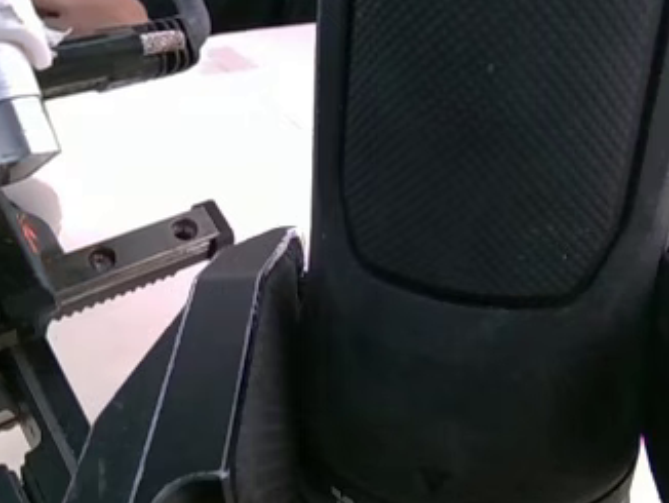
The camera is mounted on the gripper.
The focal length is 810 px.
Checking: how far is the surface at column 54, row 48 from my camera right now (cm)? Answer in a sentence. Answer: The estimated depth of the surface at column 54, row 48 from the camera is 16.8 centimeters.
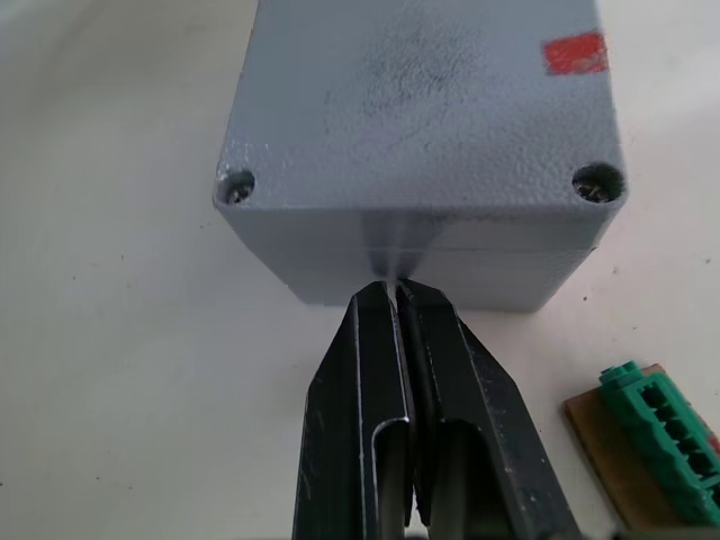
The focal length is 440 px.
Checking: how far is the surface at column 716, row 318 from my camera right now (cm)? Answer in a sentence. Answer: The estimated depth of the surface at column 716, row 318 from the camera is 12.7 centimeters.
